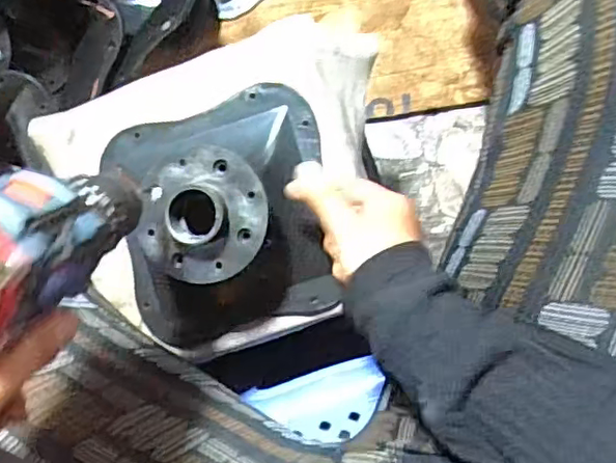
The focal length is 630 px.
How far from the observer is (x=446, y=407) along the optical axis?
34.5cm

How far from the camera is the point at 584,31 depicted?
1.089 ft

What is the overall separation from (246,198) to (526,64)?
0.663 feet

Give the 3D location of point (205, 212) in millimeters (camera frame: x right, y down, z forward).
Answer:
(-74, -14, 462)

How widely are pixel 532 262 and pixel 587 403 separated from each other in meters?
0.08

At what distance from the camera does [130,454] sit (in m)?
0.42

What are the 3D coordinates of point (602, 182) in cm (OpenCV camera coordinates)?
(15.1, -2.5, 32.6)

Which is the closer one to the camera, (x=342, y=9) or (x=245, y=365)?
(x=245, y=365)

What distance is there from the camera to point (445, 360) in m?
0.35

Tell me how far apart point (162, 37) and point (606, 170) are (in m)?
0.49

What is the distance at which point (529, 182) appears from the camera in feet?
1.17

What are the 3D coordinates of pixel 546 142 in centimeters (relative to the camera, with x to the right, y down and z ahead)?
(13.1, -4.9, 34.9)

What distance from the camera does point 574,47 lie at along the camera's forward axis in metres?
0.34

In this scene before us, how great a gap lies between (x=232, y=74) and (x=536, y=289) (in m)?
0.30

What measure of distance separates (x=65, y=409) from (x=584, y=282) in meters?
0.33

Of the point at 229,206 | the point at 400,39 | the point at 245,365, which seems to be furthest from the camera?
the point at 400,39

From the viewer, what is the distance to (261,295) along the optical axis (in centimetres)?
52.1

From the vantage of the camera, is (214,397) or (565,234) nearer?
(565,234)

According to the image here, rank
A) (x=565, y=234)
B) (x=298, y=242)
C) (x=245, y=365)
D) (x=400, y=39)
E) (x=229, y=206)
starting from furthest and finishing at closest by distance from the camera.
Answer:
(x=400, y=39), (x=245, y=365), (x=298, y=242), (x=229, y=206), (x=565, y=234)

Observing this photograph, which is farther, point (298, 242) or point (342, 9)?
point (342, 9)

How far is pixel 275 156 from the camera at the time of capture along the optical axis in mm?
503

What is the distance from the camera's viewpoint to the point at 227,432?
0.45 meters

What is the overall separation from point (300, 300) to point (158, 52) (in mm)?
331
